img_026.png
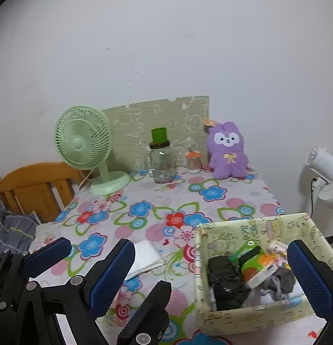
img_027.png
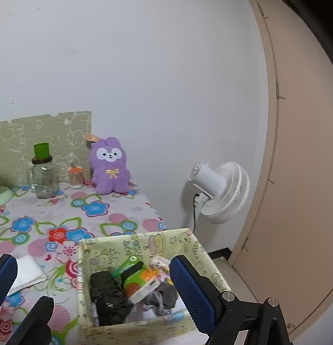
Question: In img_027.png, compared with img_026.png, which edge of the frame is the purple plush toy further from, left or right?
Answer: Right

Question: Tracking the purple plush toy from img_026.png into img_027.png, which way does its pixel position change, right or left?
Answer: Left

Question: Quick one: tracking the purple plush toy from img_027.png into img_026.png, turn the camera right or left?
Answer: Right

